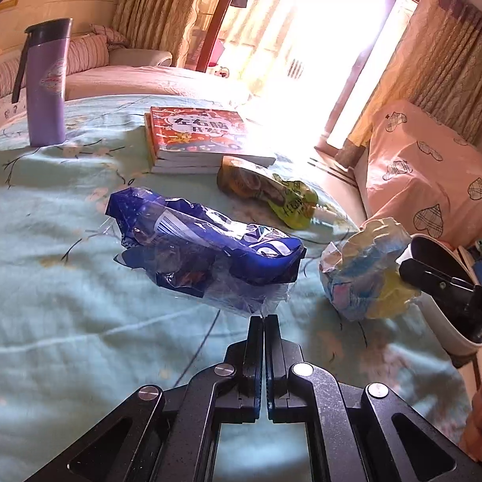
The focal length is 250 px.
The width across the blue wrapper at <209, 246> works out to 43 millimeters.
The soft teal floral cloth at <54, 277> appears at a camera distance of 136 millimeters.
